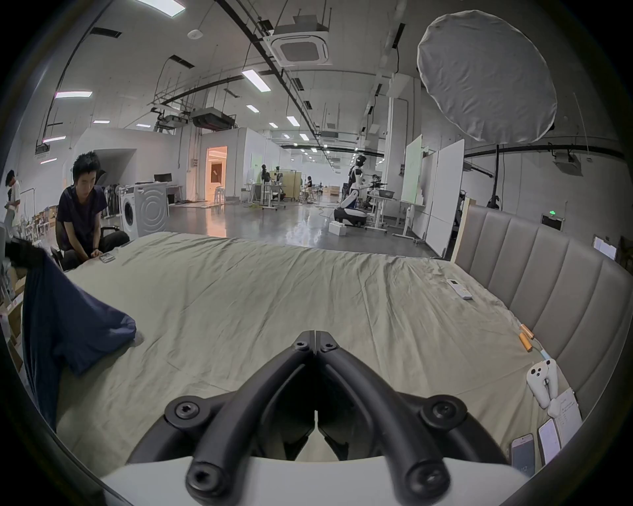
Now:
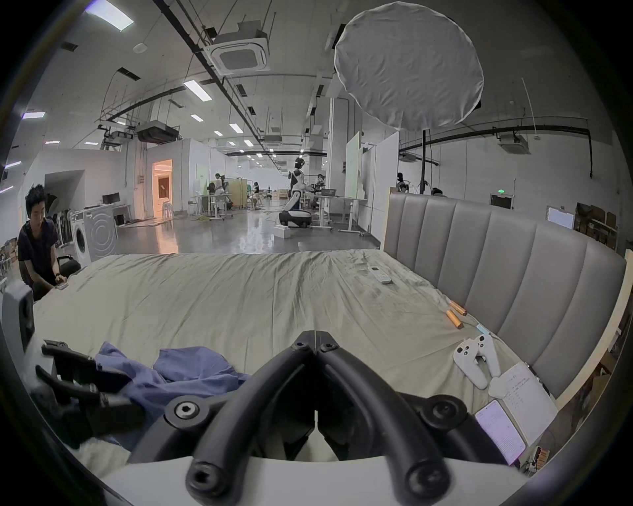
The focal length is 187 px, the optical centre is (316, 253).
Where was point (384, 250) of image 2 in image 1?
[456, 263]
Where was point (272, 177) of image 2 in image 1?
[324, 173]
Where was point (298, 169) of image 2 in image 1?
[359, 167]
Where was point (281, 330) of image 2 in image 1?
[383, 341]
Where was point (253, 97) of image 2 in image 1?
[310, 92]
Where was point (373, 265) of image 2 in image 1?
[451, 278]
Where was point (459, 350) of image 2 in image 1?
[532, 371]
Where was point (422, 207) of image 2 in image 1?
[505, 226]
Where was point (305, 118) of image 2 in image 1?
[362, 116]
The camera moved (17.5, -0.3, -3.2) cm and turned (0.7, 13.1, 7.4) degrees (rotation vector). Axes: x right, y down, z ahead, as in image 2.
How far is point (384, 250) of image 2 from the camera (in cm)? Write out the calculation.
Match in image 1: (456, 263)
Lens distortion: too large to triangulate
Estimated depth ≈ 105.4 cm
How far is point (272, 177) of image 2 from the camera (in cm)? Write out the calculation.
Match in image 1: (324, 173)
Lens distortion: small
Corrected for the turn = (324, 173) rotated by (-0.7, -13.1, -7.4) degrees = (270, 176)
Parallax in x = 270 − 272 = -2 px, too small to triangulate
Estimated depth ≈ 650.0 cm
